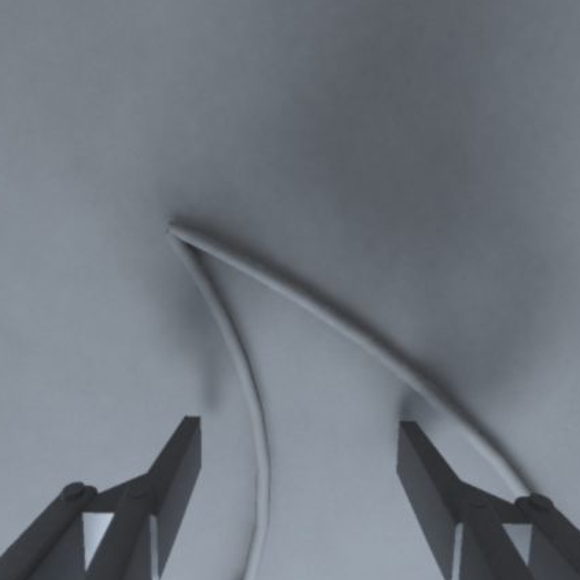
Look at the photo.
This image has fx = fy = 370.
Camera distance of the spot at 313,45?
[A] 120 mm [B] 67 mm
A
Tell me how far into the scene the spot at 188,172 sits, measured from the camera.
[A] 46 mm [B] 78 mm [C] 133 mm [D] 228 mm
C
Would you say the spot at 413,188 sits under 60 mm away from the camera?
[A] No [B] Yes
A
